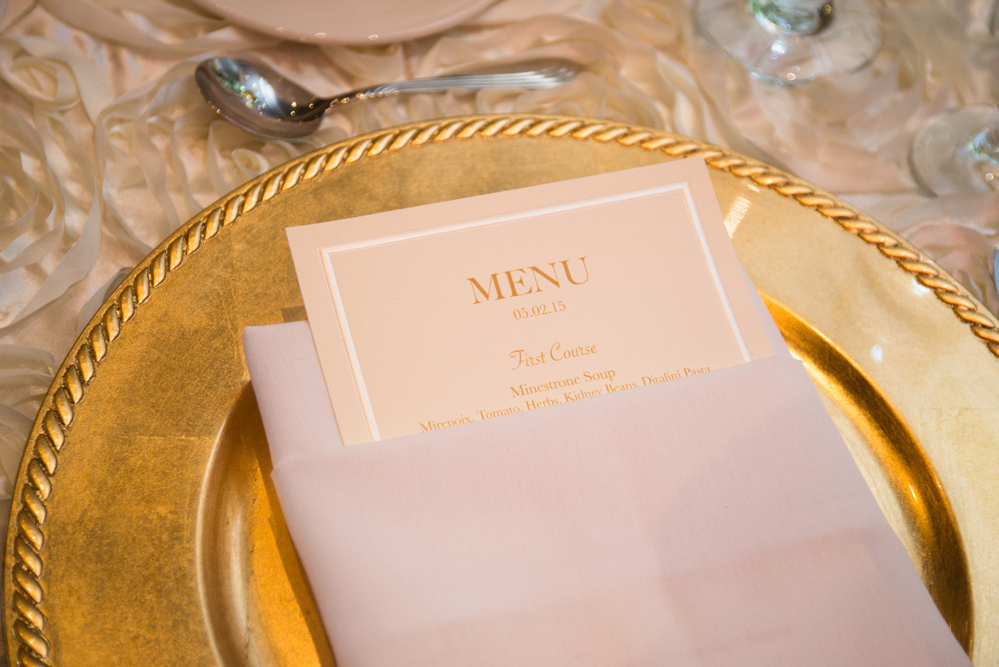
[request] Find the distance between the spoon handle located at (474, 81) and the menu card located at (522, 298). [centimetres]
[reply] About 11.4 centimetres.
